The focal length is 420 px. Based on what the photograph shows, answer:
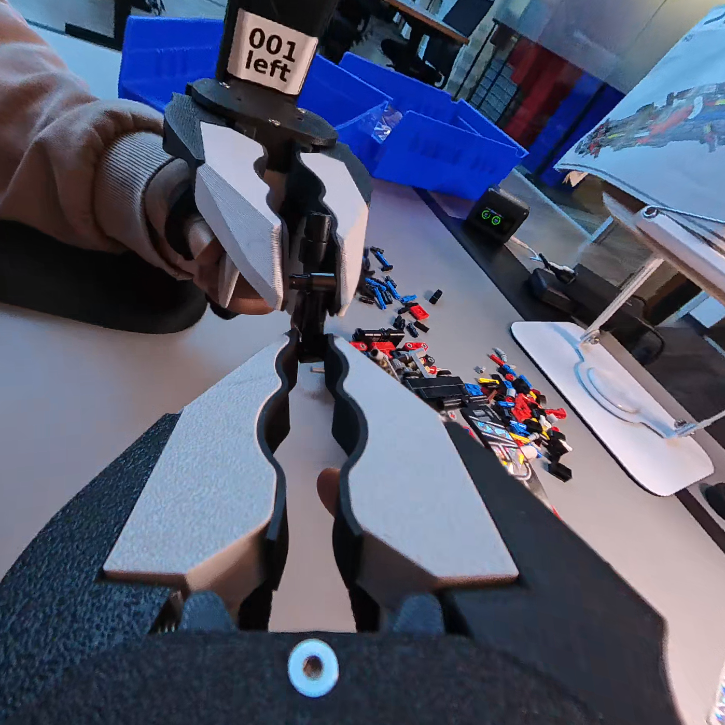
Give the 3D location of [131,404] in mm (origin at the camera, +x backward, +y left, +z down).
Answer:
(-233, 141, 25)

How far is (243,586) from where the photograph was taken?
68 mm

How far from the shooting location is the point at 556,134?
4.74 meters

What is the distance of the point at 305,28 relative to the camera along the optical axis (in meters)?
0.20

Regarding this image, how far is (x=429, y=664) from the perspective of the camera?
1.96 inches

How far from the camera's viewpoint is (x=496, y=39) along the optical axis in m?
4.91

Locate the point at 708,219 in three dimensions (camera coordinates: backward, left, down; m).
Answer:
(-0.393, -0.280, -0.117)

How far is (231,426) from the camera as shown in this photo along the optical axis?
0.09 meters

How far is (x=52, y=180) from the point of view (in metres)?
0.23

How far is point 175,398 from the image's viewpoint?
9.81 inches

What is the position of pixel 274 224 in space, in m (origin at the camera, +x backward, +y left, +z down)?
(-0.132, 0.031, -0.044)

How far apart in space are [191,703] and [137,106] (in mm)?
302

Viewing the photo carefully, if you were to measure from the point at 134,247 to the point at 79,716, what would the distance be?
25.9 cm

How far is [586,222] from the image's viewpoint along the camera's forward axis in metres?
4.41
